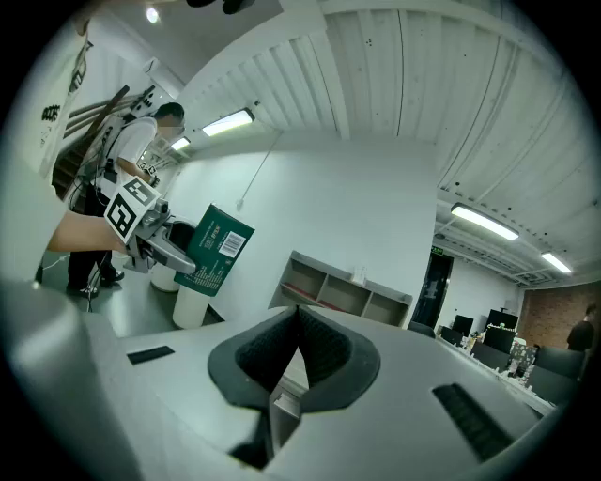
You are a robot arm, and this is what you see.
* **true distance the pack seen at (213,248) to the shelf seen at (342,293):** 994 mm
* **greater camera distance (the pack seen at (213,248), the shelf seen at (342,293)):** the shelf
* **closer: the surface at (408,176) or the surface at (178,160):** the surface at (408,176)
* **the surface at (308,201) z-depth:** 1341 mm
